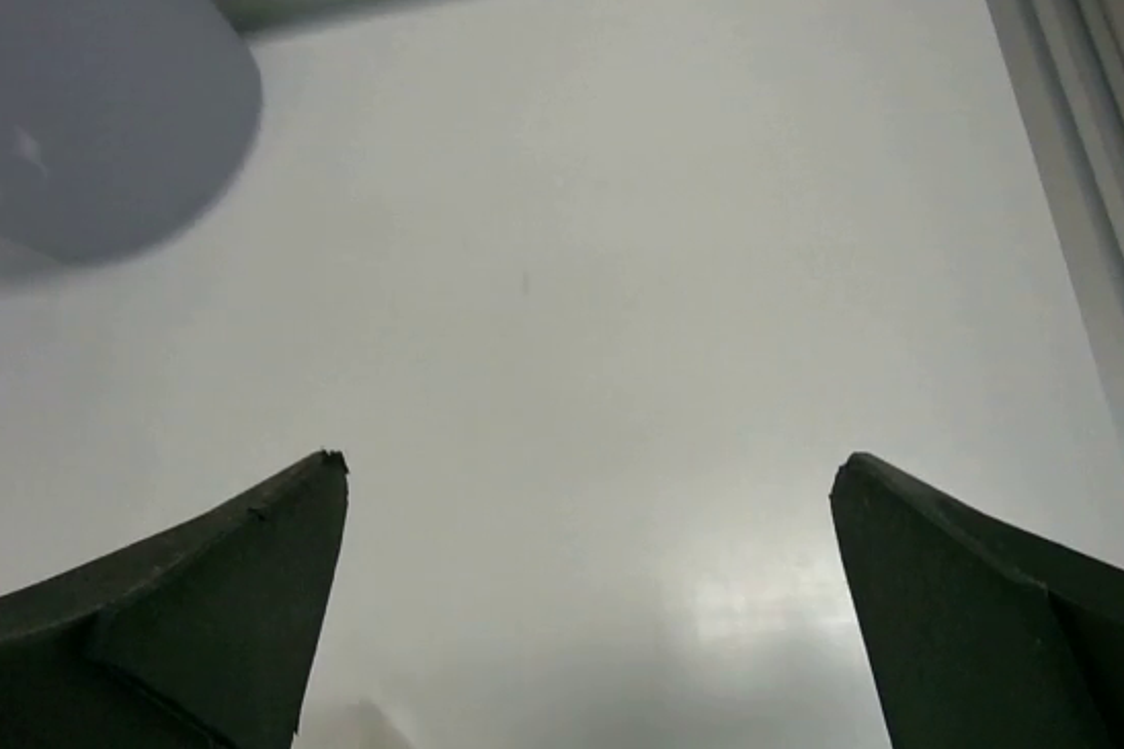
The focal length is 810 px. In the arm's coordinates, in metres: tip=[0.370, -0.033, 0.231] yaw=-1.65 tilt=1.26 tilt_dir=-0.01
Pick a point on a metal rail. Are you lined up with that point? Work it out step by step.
Metal rail: at (1122, 263)
Spot straight below the gripper: (710, 598)
Error right in the picture ≈ 0.212 m
Error up in the picture ≈ 0.150 m
Picture right, in the arm's axes = (cos(yaw), sin(yaw)) = (cos(-1.65), sin(-1.65)) = (-0.079, -0.997)
Picture up, in the arm's axes = (-sin(yaw), cos(yaw)) = (0.997, -0.079)
Move = error right * picture right + error up * picture up = 0.212 * (-0.079, -0.997) + 0.150 * (0.997, -0.079) = (0.133, -0.223) m
New position = tip + move = (0.370, -0.033) + (0.133, -0.223) = (0.503, -0.256) m
Distance to move = sqrt(0.133^2 + (-0.223)^2) = 0.260 m
Lined up (within 0.02 m)? 0.260 >= 0.02, so no
